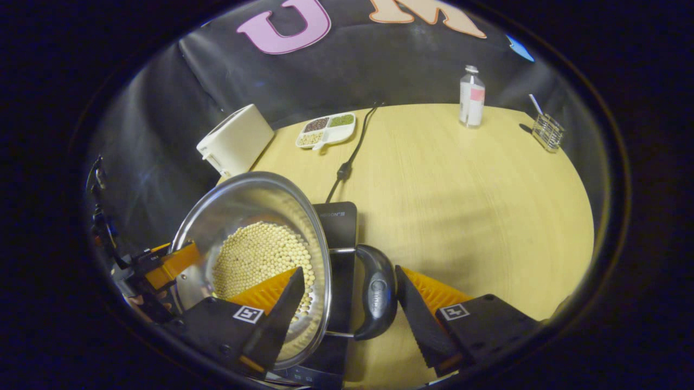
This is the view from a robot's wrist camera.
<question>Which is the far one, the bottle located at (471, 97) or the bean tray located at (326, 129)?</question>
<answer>bean tray</answer>
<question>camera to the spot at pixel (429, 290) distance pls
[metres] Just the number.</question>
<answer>0.094</answer>
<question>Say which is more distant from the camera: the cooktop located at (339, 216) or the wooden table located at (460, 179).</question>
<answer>wooden table</answer>
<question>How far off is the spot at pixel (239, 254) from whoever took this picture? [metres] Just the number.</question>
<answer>0.206</answer>
